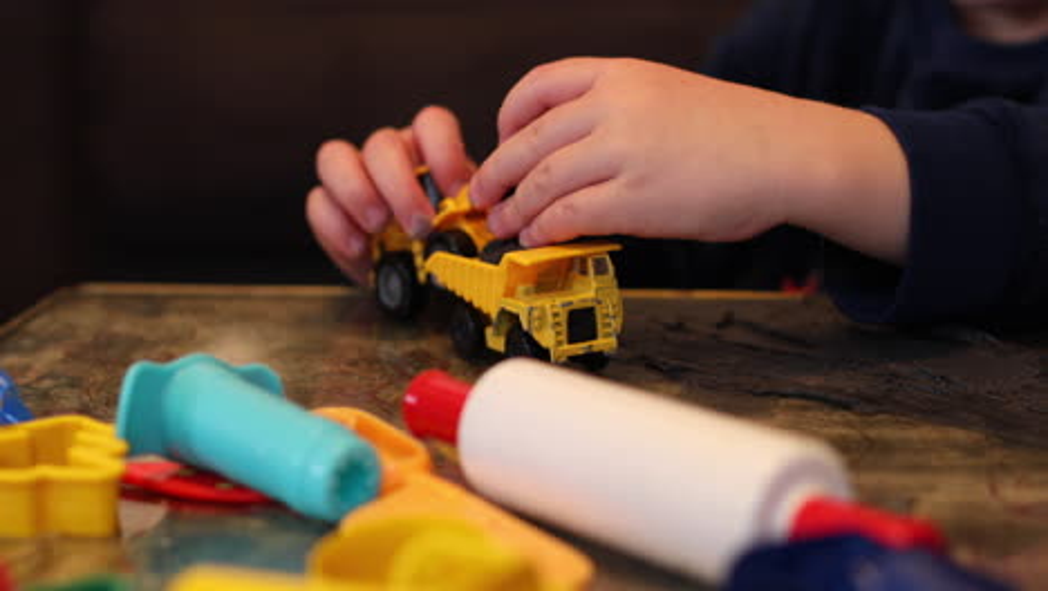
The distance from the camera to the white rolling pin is 35.9cm.
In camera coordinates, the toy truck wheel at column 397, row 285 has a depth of 54.6cm.
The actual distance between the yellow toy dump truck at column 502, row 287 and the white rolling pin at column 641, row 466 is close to 13.2cm.
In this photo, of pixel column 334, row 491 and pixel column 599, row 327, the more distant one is pixel column 599, row 327.
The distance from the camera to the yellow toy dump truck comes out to 48.1cm.
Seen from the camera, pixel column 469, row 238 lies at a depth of 51.4cm.
